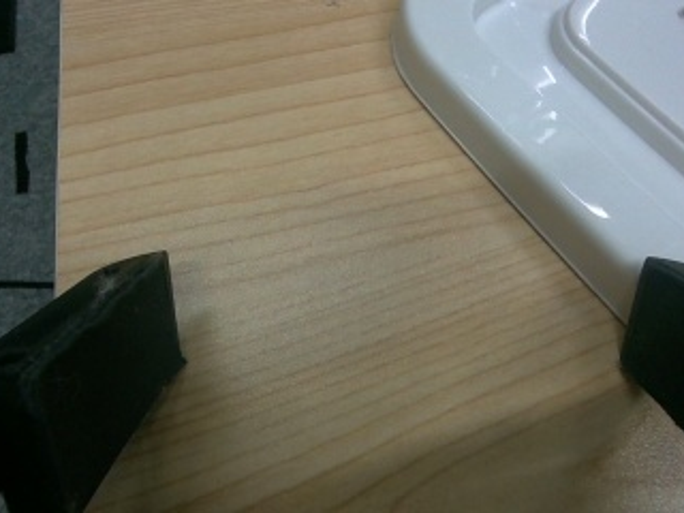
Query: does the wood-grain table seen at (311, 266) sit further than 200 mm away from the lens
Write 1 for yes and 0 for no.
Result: 0
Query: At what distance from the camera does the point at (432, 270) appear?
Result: ~107 mm.
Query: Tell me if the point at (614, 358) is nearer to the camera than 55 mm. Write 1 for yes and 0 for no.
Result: 0
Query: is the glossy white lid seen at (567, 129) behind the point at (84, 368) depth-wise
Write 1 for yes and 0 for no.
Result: 1
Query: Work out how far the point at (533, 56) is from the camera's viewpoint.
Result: ~126 mm.
